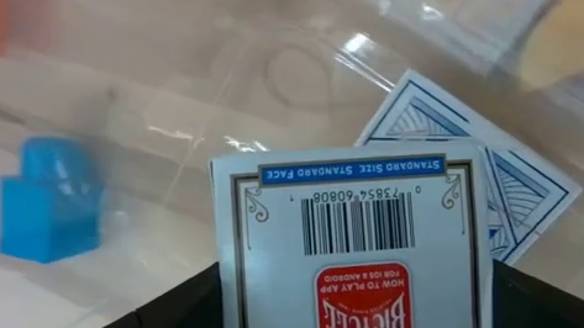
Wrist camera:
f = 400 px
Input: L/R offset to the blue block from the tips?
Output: 13.2 cm left
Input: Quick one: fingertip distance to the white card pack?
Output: 2.1 cm
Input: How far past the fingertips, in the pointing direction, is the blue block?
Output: 7.3 cm
